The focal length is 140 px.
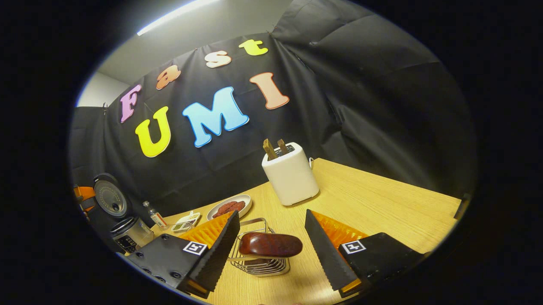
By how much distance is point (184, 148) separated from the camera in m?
0.662

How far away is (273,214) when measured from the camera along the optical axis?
356 millimetres

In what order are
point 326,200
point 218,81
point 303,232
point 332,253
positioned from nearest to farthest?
1. point 332,253
2. point 303,232
3. point 326,200
4. point 218,81

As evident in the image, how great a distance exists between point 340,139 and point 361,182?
49.2cm

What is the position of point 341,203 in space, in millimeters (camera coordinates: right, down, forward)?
(165, 137, 273)

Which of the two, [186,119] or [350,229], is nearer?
[350,229]

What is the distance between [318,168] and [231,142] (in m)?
0.464

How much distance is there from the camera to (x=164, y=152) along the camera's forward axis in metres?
0.631

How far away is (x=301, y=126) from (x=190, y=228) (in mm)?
821

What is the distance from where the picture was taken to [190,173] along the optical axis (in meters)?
0.668

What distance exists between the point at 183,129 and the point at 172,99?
265 mm

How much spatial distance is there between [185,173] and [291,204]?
625mm

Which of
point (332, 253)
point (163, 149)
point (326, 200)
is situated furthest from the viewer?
point (163, 149)

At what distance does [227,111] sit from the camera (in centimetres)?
70.9

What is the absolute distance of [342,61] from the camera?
47.8 centimetres

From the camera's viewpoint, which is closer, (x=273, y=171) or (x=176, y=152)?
(x=273, y=171)

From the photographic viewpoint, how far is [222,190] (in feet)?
2.295

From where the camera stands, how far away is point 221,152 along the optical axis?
70.0 cm

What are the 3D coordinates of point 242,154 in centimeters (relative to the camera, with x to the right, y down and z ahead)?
(-15.6, 1.3, 71.9)

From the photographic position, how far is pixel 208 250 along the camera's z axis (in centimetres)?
6.2

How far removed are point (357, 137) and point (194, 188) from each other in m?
0.948

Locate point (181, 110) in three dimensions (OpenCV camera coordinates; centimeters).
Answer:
(-53.5, -29.1, 65.8)

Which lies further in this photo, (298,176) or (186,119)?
(186,119)
